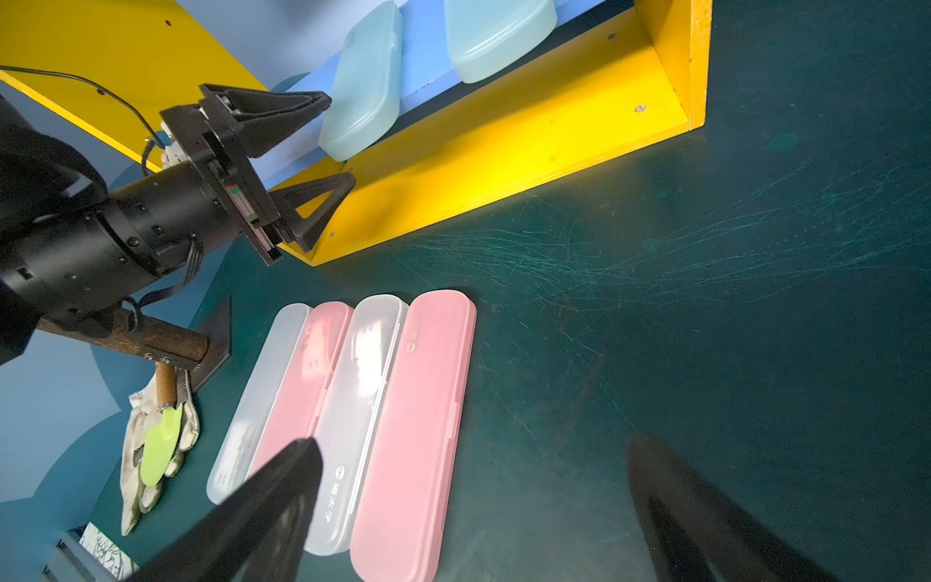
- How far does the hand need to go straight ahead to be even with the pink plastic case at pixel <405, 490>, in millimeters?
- Estimated 98 mm.
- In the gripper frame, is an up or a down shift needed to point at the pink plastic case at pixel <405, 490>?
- It's down.
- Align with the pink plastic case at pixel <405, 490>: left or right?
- Looks like left.
